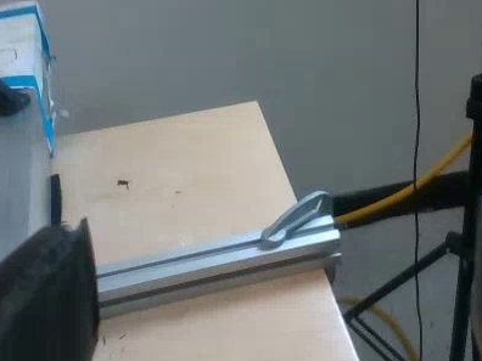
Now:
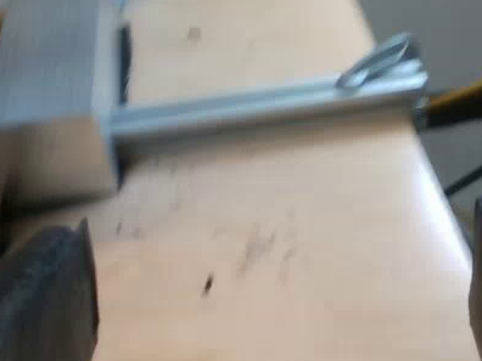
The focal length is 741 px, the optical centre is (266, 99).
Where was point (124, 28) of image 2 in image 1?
[54, 176]
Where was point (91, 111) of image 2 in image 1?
hidden
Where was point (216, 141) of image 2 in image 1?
[145, 301]
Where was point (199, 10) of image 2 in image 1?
[126, 156]
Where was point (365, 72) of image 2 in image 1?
[285, 227]
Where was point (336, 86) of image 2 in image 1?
[258, 242]
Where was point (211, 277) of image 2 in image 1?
out of view
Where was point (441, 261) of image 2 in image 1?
out of view
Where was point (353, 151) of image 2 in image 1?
[276, 307]
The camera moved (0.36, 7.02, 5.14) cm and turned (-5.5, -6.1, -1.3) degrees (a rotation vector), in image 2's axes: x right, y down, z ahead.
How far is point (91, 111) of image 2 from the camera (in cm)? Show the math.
Same point in image 1: hidden, so can't triangulate
Depth by eye ≈ 49.8 cm
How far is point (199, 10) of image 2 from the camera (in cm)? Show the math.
Same point in image 1: (126, 156)
Lens distortion: small
Corrected for the turn = (126, 156) rotated by (5.5, 6.1, 1.3) degrees = (206, 82)
Shift in y = 82 - 10 = 72 px
Pixels from centre = 82 - 99 = -17 px
Depth = (focal length · move down - pixels from centre · move ahead) / shift = (741 · 7.02 - (-17) · 5.14) / 72 = (5201.82 - (-87.38)) / 72 = 5289.2 / 72 = 73.5 cm
